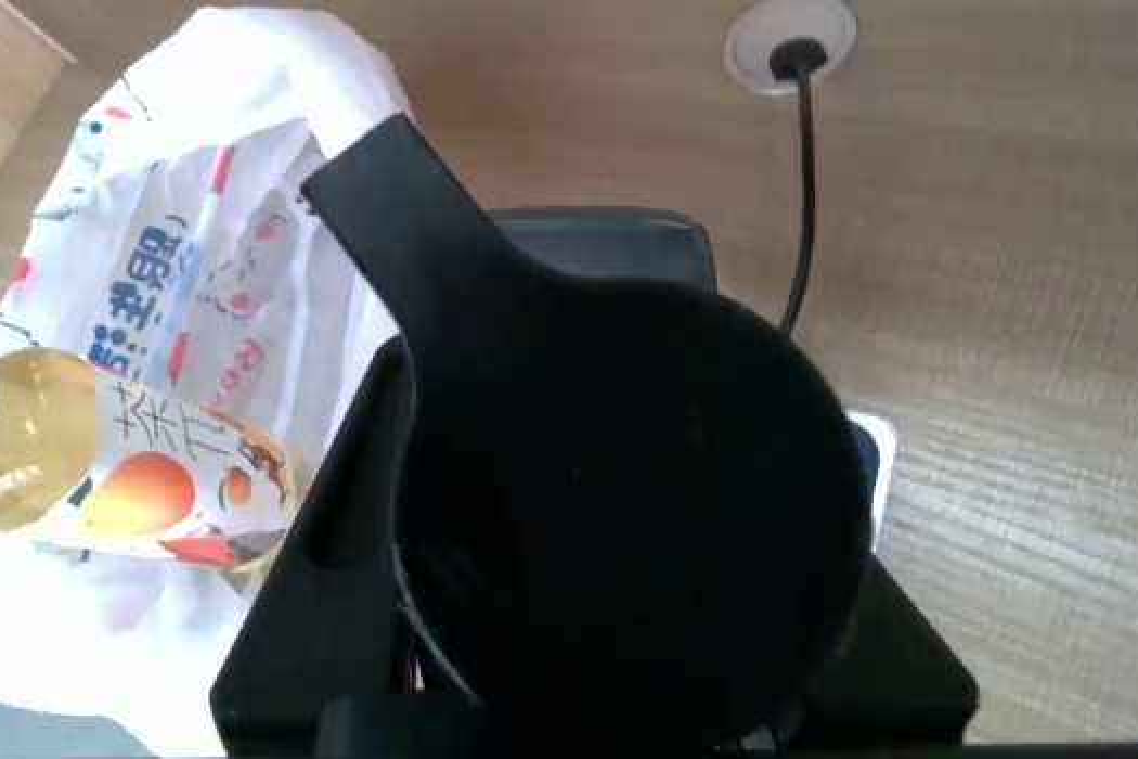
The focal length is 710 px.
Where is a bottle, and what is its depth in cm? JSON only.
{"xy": [66, 445], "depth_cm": 24.5}
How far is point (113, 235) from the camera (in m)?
0.387
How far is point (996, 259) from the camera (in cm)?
27.5
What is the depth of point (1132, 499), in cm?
23.1
